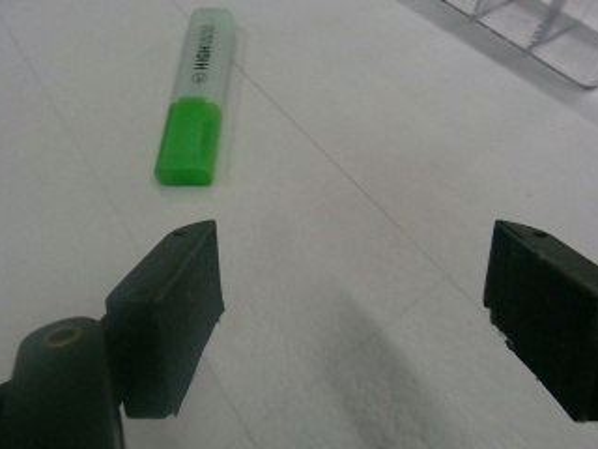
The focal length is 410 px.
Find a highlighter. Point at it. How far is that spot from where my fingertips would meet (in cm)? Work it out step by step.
Where the fingertips would meet: at (349, 247), depth ≈ 11.2 cm
Highlighter: at (189, 143), depth ≈ 17.4 cm
Ahead = object depth - fingertip depth = 17.4 - 11.2 = 6.2 cm
Right of the fingertips ≈ -6.3 cm
Down from the fingertips ≈ -4.1 cm
Distance = √(ahead² + right² + down²) = √(6.2² + (-6.3)² + (-4.1)²) = 9.7 cm
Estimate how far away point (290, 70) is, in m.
0.224
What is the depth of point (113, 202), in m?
0.173
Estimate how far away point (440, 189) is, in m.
0.184
